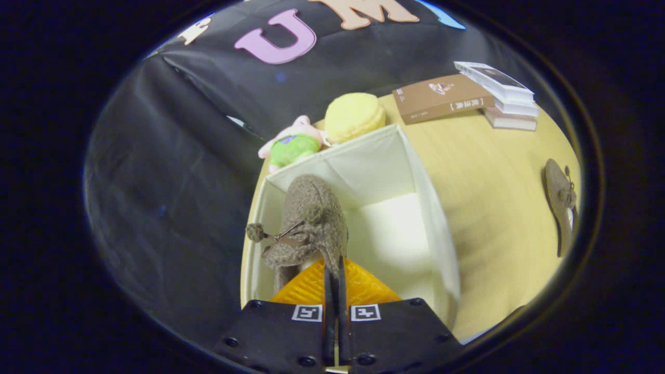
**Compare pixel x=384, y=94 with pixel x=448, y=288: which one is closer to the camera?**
pixel x=448, y=288

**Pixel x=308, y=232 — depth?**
around 13.1 cm

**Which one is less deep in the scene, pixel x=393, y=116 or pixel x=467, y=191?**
pixel x=467, y=191

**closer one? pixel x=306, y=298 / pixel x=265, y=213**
pixel x=306, y=298

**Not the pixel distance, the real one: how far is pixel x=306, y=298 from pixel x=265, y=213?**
around 15.6 cm

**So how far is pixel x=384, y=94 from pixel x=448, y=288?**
around 77.0 cm

